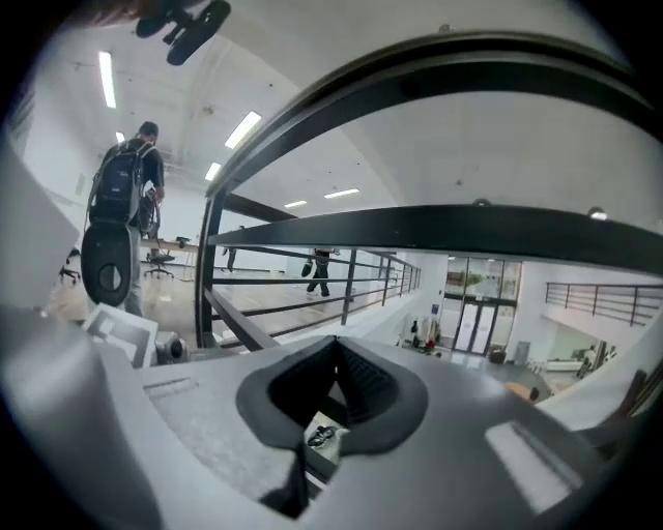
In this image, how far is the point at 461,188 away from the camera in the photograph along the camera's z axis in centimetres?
297.1

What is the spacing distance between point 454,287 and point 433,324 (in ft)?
5.986

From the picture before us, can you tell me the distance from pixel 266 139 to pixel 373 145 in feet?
6.052

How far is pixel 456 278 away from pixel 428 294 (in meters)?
1.401

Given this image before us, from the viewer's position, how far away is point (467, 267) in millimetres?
5541

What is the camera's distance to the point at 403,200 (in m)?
2.886

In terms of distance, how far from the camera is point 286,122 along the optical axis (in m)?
0.221

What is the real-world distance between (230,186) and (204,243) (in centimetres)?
22.3

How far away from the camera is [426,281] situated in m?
6.266

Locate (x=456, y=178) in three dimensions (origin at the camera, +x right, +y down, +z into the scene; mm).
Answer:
(2523, -1739, 2616)

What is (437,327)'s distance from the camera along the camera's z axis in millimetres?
5594

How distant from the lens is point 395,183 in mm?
2351

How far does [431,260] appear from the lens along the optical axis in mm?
6230

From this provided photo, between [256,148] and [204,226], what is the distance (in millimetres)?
463

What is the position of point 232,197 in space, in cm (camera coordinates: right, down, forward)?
(-48.7, -29.8, 62.6)

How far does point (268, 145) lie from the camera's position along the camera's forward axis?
0.912ft

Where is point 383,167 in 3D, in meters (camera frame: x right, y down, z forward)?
(0.656, -1.309, 1.955)
